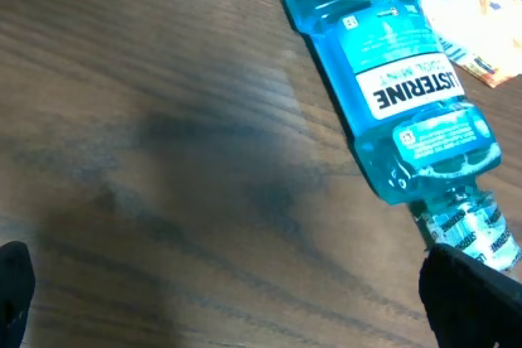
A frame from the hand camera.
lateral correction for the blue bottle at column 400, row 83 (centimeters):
right by 8.6
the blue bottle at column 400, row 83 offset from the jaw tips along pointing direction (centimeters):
11.5
